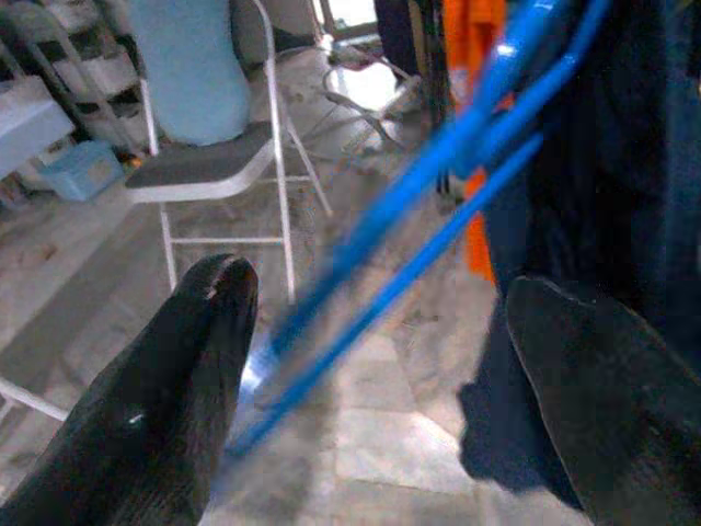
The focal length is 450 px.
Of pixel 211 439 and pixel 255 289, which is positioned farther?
pixel 255 289

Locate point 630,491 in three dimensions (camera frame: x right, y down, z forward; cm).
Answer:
(4.0, 3.4, 6.5)

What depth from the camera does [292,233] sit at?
1.46 meters

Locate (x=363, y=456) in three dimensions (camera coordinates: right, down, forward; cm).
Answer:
(1.5, 38.8, 87.7)

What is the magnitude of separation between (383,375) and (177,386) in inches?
38.50

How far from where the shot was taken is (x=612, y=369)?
2.68 inches

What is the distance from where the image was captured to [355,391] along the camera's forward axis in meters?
0.98

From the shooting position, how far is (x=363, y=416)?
0.94 meters

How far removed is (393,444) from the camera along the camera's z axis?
88.4 cm

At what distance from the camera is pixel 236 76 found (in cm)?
110.2

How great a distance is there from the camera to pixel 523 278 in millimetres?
98

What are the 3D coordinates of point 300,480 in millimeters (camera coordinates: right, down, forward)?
(-107, 429, 862)

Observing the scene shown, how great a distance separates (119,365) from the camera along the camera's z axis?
0.206 feet

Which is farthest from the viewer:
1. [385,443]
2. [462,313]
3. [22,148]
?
[462,313]

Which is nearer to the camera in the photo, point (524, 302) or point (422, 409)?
point (524, 302)

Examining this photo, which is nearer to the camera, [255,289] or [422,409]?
[255,289]

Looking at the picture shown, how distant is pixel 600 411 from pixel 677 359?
14 millimetres

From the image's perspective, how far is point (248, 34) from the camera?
1103mm

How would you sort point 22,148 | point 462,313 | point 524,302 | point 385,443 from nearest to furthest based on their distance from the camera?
point 524,302 → point 22,148 → point 385,443 → point 462,313

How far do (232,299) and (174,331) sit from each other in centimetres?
1.6

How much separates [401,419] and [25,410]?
0.97 meters

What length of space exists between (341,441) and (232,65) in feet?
2.99
